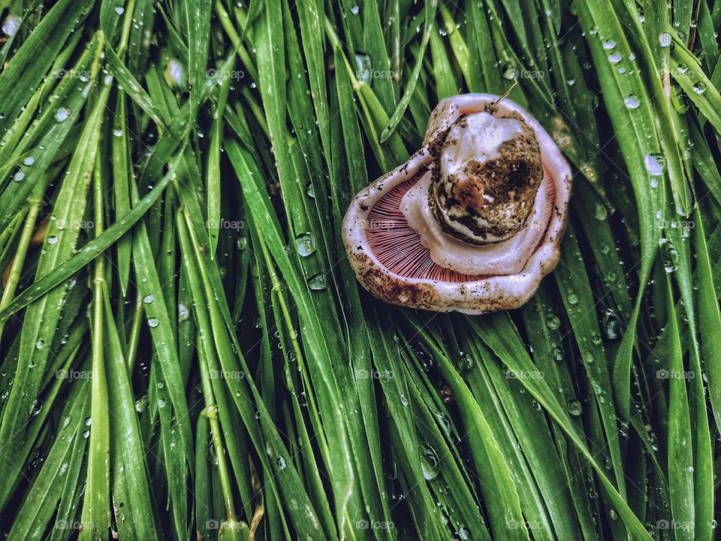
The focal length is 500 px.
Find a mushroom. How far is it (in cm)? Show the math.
Location: (463, 213)
Endpoints: (375, 294), (546, 134)
Span in pixels = √((546 - 375)² + (294 - 134)²) = 234 px
Physical span ≈ 5.9 cm
Depth = focal length · physical span / span in pixels = 500 · 5.9 / 234 = 12.6 cm
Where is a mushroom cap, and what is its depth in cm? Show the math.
Location: (405, 247)
Endpoints: (354, 267), (570, 188)
Span in pixels = √((570 - 354)² + (267 - 188)²) = 230 px
Physical span ≈ 6.0 cm
Depth = focal length · physical span / span in pixels = 500 · 6.0 / 230 = 13.0 cm
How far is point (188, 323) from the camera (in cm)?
14.0
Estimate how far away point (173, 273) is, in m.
0.142
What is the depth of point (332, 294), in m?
0.136
